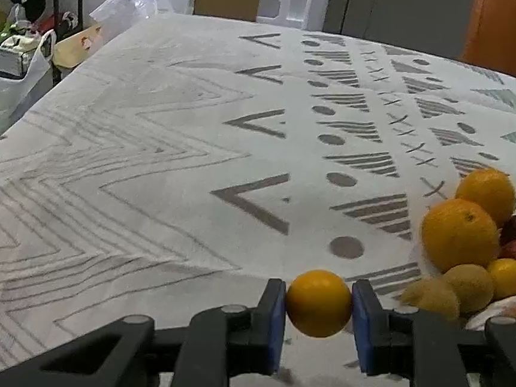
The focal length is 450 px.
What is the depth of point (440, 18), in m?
1.623
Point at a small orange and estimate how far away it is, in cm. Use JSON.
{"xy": [317, 299], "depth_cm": 13.6}
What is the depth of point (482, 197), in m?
0.252
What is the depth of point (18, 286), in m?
0.167
